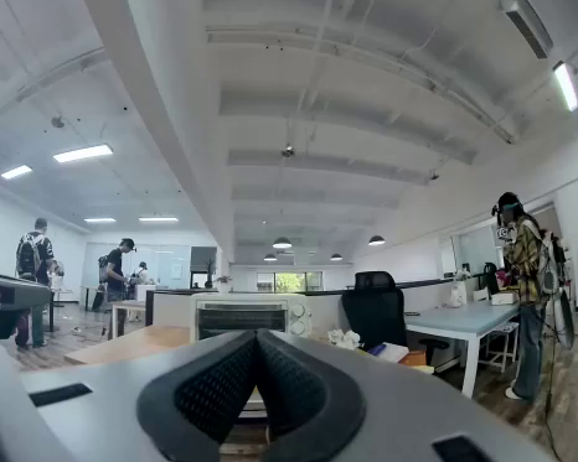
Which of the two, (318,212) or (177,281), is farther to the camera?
(318,212)

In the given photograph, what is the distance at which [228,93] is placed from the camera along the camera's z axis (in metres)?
2.282

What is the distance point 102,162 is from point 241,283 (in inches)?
206.24

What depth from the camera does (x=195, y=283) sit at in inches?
199.93

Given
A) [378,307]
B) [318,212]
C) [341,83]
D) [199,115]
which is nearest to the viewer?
[378,307]

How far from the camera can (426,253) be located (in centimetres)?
508.5

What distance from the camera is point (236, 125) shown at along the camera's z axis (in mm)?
2966

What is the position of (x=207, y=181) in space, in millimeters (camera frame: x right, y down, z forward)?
(-1084, -689, 2348)

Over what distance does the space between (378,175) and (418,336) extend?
409.3 cm

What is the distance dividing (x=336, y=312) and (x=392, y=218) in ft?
18.523

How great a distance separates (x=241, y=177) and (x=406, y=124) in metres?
3.640

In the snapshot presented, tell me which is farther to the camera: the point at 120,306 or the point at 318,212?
the point at 318,212

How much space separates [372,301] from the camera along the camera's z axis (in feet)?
4.465

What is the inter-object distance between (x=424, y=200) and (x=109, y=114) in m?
7.575

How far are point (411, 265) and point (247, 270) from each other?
524.5 cm

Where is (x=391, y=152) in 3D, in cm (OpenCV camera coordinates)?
(227.0, -170.5, 382.1)

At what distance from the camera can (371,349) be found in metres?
1.134

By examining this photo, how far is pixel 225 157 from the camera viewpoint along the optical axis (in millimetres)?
3618

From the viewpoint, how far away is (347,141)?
3.520m

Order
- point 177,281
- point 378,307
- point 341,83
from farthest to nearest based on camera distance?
point 177,281 > point 341,83 > point 378,307

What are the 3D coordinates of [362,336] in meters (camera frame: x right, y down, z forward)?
(0.559, 0.755, 1.234)

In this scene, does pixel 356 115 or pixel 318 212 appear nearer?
pixel 356 115

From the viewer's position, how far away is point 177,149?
1326 millimetres
